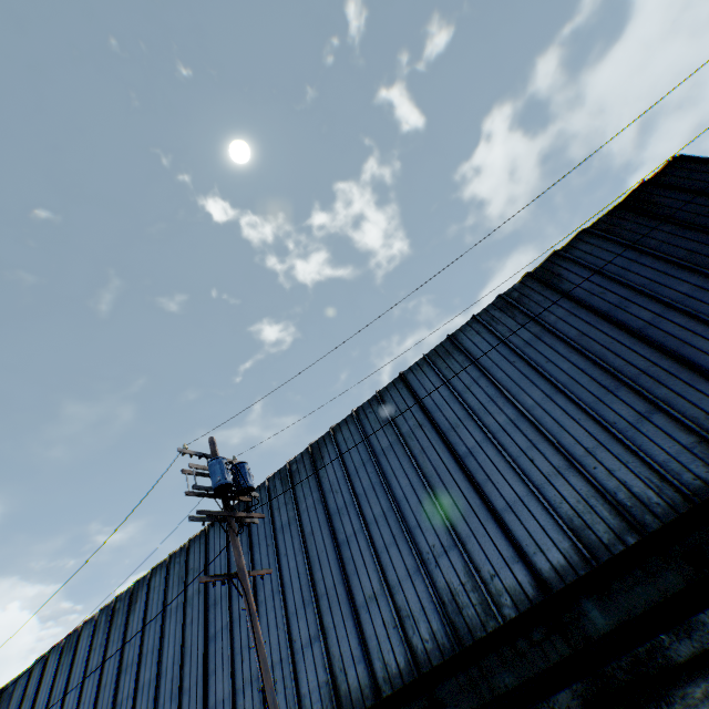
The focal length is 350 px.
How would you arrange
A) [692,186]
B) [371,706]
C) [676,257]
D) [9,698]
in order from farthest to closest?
[9,698] > [692,186] > [676,257] > [371,706]

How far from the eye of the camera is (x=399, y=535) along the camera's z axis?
12.6 meters

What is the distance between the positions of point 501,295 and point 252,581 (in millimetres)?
16377

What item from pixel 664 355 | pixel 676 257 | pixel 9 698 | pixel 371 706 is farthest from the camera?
pixel 9 698

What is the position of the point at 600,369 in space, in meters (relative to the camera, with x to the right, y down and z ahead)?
(8.16, 0.50, 11.73)

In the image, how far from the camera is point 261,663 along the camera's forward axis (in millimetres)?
7332

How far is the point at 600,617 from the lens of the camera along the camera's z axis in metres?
8.74

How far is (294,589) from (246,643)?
271 centimetres

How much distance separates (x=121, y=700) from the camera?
15.7 meters

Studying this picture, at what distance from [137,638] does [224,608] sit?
237 inches

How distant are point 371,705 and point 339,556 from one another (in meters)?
4.17

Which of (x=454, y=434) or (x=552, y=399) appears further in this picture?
(x=454, y=434)

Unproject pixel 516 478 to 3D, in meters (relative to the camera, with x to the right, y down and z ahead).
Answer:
(5.22, 3.97, 11.40)

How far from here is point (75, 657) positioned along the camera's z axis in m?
19.0

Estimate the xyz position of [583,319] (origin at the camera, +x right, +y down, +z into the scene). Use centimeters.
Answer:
(841, -128, 1303)

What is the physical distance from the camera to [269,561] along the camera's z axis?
1519cm

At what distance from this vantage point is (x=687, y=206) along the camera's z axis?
1311 centimetres

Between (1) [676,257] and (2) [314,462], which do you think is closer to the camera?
(1) [676,257]

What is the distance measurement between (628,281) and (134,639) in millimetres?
26691

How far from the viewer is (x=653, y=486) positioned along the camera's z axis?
30.8ft

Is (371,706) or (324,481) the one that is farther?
(324,481)

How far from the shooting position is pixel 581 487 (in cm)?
1027

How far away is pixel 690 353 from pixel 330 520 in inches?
532
